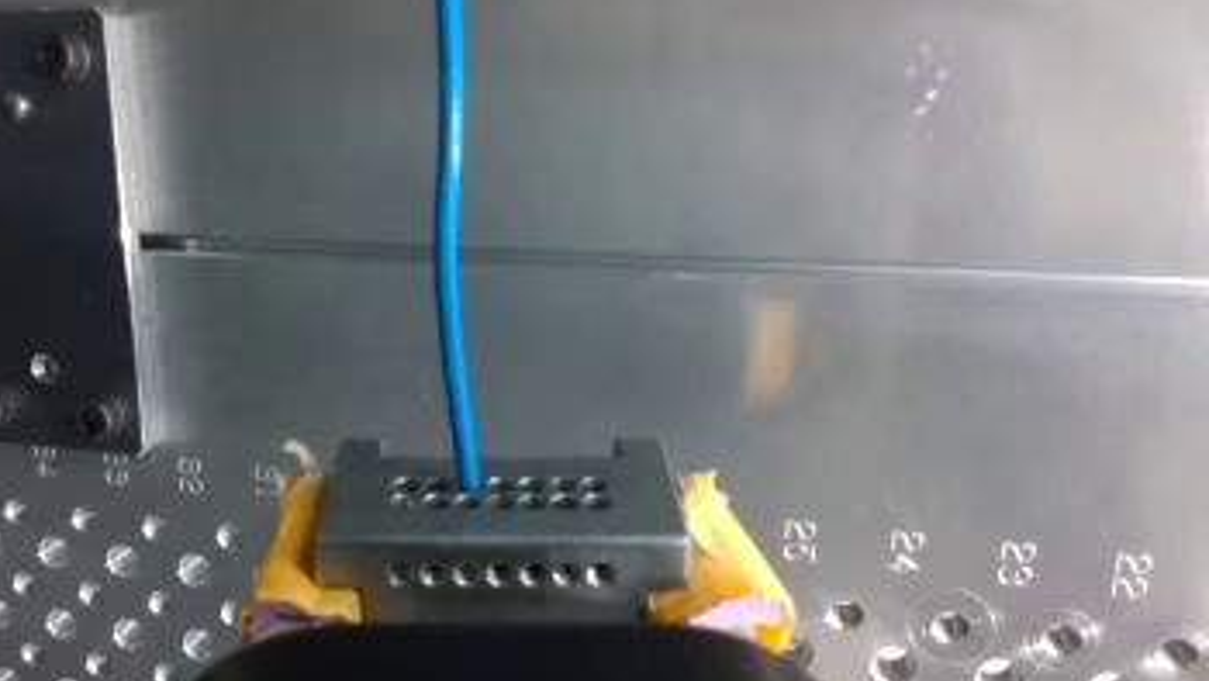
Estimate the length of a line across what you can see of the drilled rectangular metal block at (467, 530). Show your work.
Real span ≈ 3.9 cm
Edge pixels: (319, 530), (682, 530)
Apparent span = 682 − 319 = 363 px
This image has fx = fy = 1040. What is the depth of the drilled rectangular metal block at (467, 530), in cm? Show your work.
Distance = focal length × real span ÷ apparent span = 1040 × 3.9 ÷ 363 = 11.2 cm
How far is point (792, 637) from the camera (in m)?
0.218
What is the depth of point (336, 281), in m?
0.226
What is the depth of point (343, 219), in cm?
22.2
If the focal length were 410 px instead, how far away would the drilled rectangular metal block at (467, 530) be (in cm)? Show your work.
Distance = focal length × real span ÷ apparent span = 410 × 3.9 ÷ 363 = 4.4 cm
